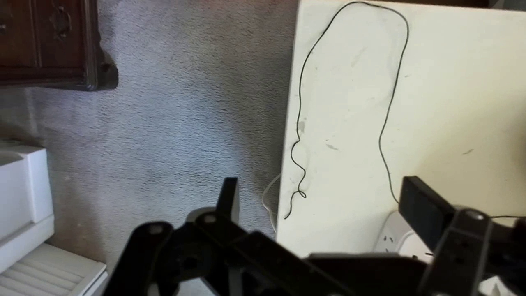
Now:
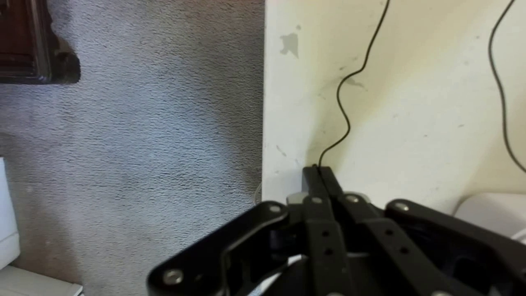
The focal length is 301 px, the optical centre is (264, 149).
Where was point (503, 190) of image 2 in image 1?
hidden
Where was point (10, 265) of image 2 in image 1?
[45, 243]
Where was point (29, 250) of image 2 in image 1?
[62, 231]
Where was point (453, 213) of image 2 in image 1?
[386, 220]
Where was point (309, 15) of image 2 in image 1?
[309, 112]
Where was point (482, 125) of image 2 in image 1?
[401, 172]
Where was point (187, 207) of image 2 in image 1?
[202, 201]
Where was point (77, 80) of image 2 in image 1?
[115, 87]
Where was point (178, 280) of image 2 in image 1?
on the gripper
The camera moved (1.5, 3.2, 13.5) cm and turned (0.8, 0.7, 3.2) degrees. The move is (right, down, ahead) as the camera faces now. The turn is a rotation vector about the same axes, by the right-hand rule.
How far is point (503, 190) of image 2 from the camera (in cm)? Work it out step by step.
Match in image 1: hidden, so can't triangulate
Depth ≈ 17.2 cm
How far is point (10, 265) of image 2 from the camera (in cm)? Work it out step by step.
Match in image 1: (45, 243)
Lens distortion: small
Without the rotation = (45, 243) rotated by (-0.8, -0.7, -3.2) degrees = (44, 261)
Parallax in x = 44 − 10 = 34 px
Pixels from centre = 44 − 264 = -220 px
Depth = (focal length × move right − pixels from centre × move ahead) / parallax = (301 × 1.5 − (-220) × 13.5) / 34 = (451.5 − (-2970)) / 34 = 3421.5 / 34 = 100.6 cm
